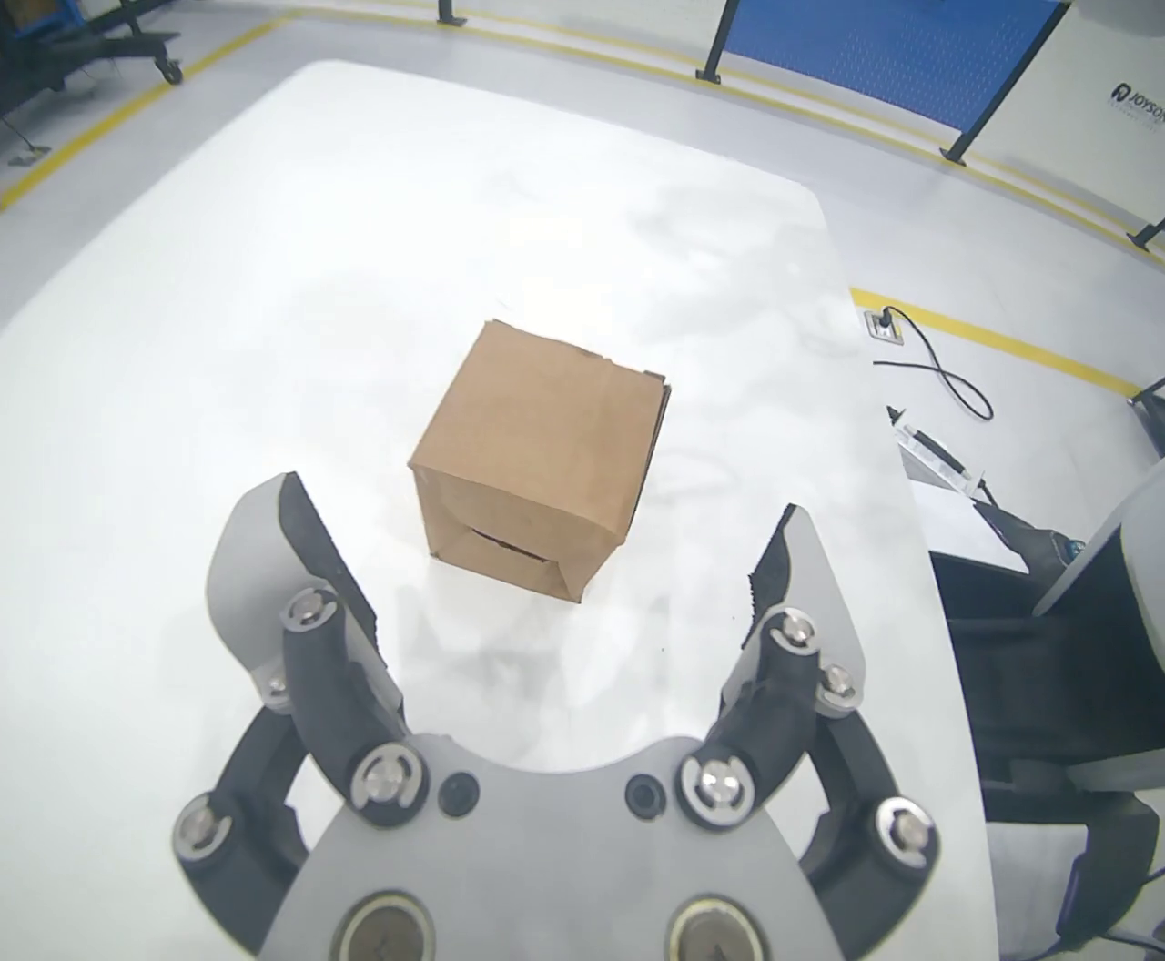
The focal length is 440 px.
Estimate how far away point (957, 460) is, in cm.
104.6
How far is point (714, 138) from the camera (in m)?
1.86
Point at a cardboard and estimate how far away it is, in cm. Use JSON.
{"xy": [531, 459], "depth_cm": 14.4}
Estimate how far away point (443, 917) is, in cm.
4.7
